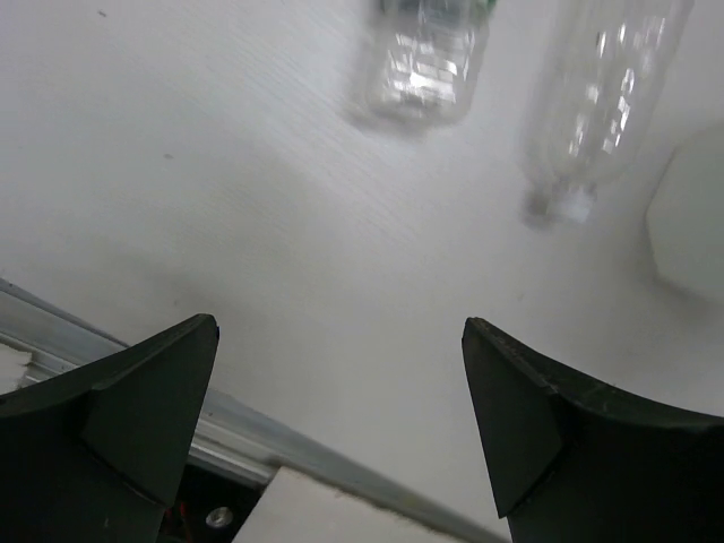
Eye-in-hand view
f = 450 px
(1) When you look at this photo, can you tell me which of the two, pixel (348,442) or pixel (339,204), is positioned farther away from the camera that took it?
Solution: Pixel (348,442)
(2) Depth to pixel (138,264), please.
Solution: About 0.315 m
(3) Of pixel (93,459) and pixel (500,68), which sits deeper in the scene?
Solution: Pixel (500,68)
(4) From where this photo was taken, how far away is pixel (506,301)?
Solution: About 0.383 m
